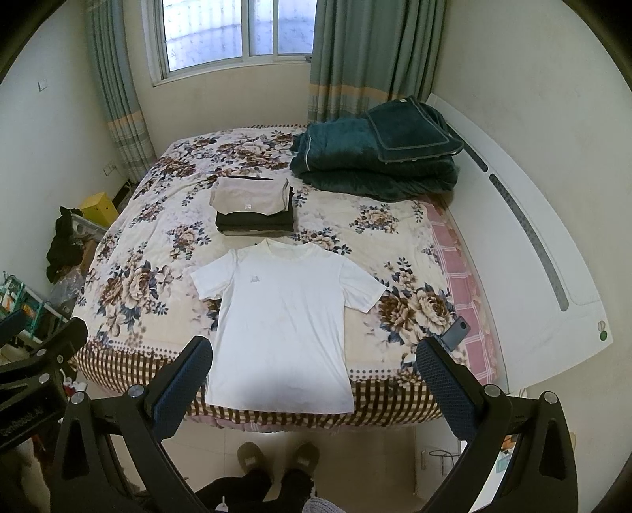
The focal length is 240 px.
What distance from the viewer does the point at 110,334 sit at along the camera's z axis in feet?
2.212

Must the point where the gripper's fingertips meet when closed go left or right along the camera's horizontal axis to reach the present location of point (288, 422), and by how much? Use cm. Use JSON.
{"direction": "left", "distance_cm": 7.3}

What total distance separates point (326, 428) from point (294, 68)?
6.977 ft

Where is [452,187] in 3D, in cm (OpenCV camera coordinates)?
(66.4, -38.0, 98.2)

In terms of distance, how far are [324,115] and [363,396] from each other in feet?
6.109

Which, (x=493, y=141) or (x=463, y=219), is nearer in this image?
(x=493, y=141)

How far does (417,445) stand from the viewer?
905 mm

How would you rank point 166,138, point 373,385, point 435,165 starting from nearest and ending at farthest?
point 373,385 < point 435,165 < point 166,138

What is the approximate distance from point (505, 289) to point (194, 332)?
1210 millimetres

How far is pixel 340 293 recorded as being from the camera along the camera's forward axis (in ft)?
2.746

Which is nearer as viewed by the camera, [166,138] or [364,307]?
[364,307]

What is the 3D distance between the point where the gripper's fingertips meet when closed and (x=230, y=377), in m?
0.647

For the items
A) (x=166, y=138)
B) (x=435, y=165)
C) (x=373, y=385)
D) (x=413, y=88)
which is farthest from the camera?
(x=166, y=138)

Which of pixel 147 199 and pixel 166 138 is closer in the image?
pixel 147 199

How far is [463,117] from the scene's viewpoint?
1026 millimetres

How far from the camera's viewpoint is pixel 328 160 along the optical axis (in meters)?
1.044

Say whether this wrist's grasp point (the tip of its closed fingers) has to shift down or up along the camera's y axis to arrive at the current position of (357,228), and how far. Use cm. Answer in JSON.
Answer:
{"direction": "up", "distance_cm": 20.1}

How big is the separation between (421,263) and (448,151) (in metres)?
0.522

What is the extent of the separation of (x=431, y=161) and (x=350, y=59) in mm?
1109

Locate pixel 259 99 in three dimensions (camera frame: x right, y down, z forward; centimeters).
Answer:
(-43.0, -134.2, 157.6)

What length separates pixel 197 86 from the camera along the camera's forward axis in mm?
1424

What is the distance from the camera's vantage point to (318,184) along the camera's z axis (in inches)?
45.34

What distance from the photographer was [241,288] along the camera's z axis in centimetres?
82.6

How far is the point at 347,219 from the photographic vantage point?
105.2 cm

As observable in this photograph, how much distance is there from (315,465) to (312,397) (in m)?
0.535

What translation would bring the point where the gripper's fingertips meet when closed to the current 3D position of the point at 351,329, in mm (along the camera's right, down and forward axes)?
(122, 168, 638)

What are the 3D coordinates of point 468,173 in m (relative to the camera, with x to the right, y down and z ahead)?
(0.828, -0.501, 1.031)
